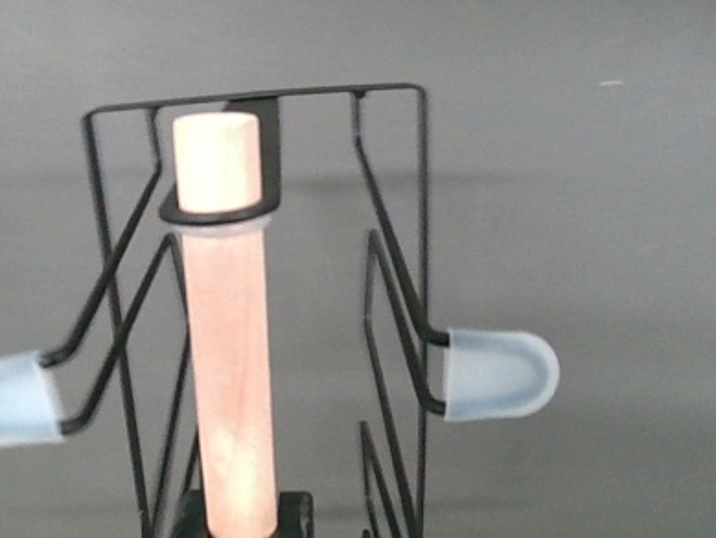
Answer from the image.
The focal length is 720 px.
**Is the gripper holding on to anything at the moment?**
No gripper can be clearly made out here, so I can't tell whether it is holding anything.

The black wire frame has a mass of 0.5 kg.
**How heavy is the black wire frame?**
The black wire frame has a mass of 0.5 kg.

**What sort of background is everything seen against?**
A plain grey surface

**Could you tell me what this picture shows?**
It shows a black wire frame with bent arms capped in translucent pale tips, and a pale cylindrical rod passing through a black ring, against a plain grey surface.

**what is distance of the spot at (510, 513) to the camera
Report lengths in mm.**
roughly 524 mm

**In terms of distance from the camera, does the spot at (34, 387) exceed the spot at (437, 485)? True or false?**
false

